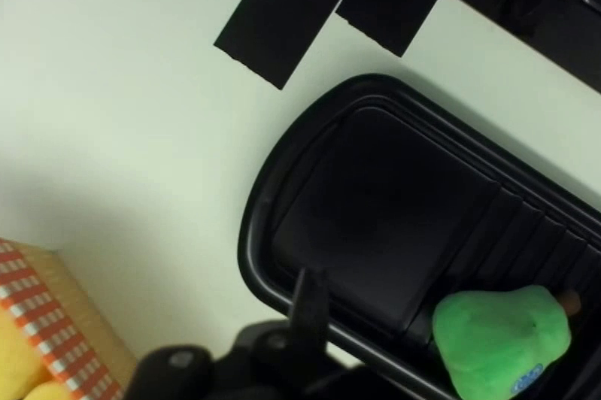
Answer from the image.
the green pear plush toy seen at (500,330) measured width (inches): 3
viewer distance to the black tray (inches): 14
